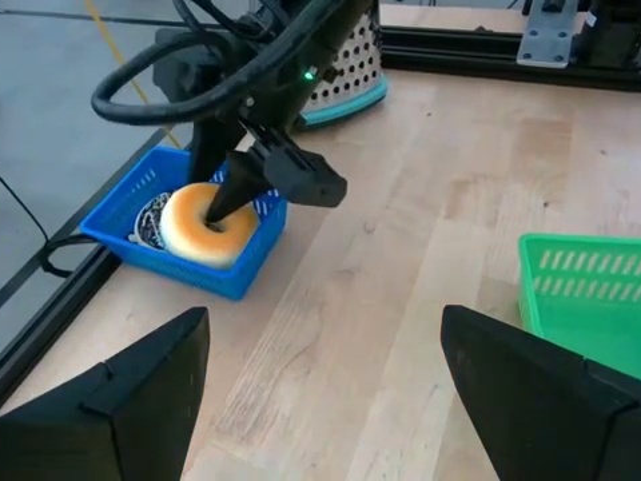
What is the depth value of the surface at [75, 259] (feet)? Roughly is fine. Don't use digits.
five feet

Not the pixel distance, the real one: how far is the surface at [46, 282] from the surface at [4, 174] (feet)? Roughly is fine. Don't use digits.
three feet

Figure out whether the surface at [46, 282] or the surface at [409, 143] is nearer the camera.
the surface at [409, 143]

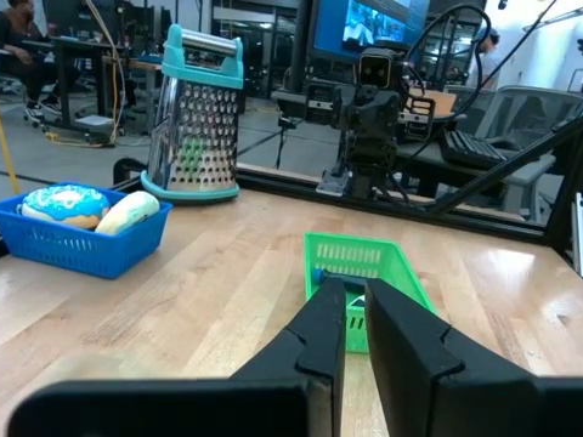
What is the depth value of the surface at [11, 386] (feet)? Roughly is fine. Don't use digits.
one foot

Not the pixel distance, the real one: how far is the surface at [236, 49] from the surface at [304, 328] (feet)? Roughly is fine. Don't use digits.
two feet

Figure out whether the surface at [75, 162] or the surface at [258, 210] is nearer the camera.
the surface at [258, 210]

